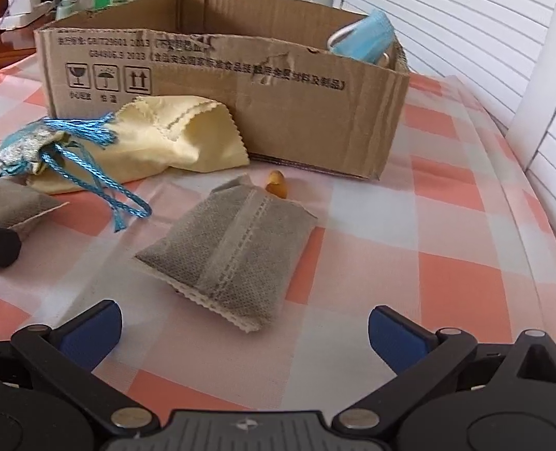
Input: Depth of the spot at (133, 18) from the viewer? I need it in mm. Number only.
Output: 327
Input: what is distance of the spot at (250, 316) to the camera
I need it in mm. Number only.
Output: 155
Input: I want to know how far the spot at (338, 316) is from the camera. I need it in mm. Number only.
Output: 172
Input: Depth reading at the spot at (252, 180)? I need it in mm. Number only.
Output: 237
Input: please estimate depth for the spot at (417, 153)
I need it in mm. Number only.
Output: 298
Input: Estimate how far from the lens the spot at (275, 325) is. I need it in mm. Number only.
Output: 164
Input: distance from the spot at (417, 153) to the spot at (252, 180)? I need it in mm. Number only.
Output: 147
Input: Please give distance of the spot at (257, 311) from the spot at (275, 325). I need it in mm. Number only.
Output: 14
